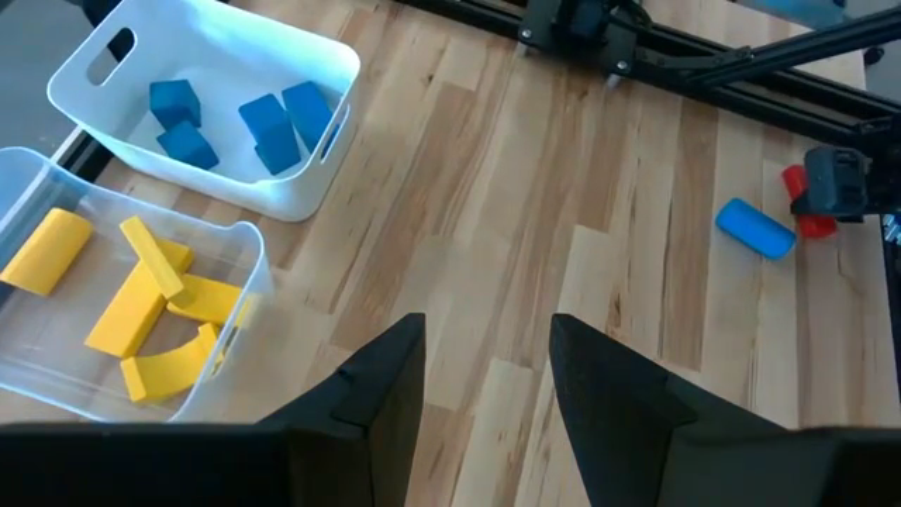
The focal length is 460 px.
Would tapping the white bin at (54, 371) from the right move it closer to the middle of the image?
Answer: no
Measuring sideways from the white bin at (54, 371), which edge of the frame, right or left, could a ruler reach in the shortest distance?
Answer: left
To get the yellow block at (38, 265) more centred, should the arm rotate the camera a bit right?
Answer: no
